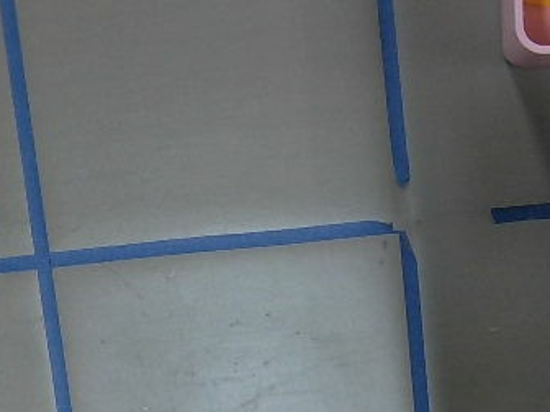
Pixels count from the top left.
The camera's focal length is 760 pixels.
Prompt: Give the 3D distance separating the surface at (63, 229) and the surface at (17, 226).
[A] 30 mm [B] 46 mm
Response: A

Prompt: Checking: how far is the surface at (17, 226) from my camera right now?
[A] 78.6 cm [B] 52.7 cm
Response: B

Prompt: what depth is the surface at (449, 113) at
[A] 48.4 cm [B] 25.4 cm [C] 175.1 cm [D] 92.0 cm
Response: A

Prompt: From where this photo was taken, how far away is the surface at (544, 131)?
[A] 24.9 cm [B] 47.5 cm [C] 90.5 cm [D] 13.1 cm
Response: B

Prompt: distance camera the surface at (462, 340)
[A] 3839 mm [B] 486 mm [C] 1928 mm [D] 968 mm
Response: B

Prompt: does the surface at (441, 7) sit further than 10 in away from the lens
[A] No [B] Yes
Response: B

